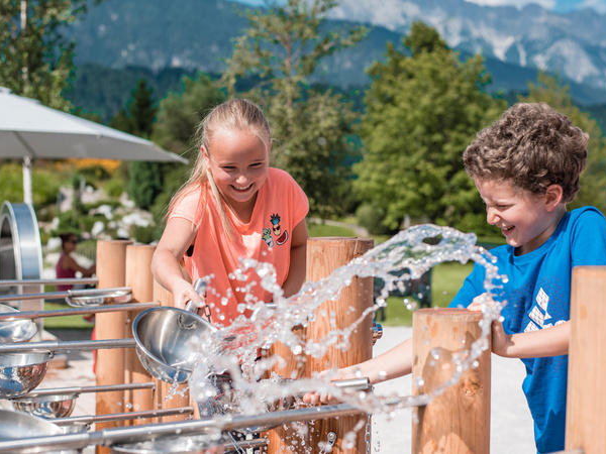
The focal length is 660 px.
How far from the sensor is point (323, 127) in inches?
662

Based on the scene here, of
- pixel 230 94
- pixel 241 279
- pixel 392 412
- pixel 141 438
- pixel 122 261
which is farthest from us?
pixel 230 94

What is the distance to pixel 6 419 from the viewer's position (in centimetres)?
124

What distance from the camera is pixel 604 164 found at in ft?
84.1

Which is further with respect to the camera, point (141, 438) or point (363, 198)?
point (363, 198)

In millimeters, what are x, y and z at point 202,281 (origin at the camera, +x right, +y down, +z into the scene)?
(-309, 169, 2049)

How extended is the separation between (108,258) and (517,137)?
2.03 metres

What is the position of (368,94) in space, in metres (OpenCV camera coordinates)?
(3.04, -6.19, 30.83)

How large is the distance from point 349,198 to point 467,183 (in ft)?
32.8

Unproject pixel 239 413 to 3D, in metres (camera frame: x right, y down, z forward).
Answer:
(-0.20, 0.60, 2.14)

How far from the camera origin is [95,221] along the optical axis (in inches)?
711

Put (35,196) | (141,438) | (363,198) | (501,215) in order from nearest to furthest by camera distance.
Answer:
(141,438) < (501,215) < (35,196) < (363,198)

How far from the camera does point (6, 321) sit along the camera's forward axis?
2455 mm

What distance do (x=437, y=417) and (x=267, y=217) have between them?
1.48 meters

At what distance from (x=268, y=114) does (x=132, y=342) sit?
54.5ft

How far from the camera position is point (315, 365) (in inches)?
72.0

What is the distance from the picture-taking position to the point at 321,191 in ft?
58.3

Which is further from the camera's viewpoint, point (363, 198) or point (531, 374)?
point (363, 198)

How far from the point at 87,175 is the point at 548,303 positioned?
35.1 metres

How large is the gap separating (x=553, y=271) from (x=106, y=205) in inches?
873

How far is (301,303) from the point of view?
1.75 meters

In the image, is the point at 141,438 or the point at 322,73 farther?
the point at 322,73

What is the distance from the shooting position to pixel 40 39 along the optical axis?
1707 cm
